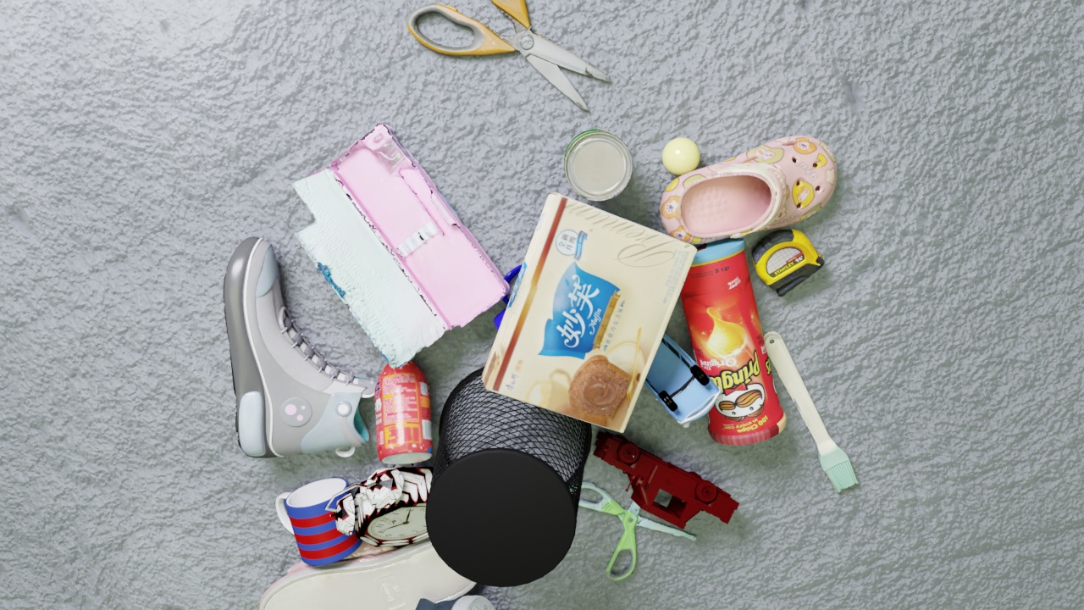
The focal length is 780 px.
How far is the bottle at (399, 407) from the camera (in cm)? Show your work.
Edges: (400, 367), (406, 465)
Actual size parallel to the image plane ~ 11.1 cm
Size in pixels = sqrt((406 - 400)**2 + (465 - 367)**2) = 98 px
Distance = focal length * actual size / size in pixels = 780 * 11.1 / 98 = 88.3 cm
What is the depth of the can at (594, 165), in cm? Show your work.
Edges: (598, 129), (598, 201)
Actual size parallel to the image plane ~ 7.4 cm
Size in pixels = 201 - 129 = 72 px
Distance = focal length * actual size / size in pixels = 780 * 7.4 / 72 = 80.2 cm
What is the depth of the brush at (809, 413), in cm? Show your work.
Edges: (770, 332), (848, 488)
Actual size parallel to the image plane ~ 20.5 cm
Size in pixels = sqrt((848 - 770)**2 + (488 - 332)**2) = 174 px
Distance = focal length * actual size / size in pixels = 780 * 20.5 / 174 = 91.9 cm
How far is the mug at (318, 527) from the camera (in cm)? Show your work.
Edges: (310, 482), (333, 563)
Actual size parallel to the image plane ~ 10.1 cm
Size in pixels = sqrt((333 - 310)**2 + (563 - 482)**2) = 84 px
Distance = focal length * actual size / size in pixels = 780 * 10.1 / 84 = 93.8 cm
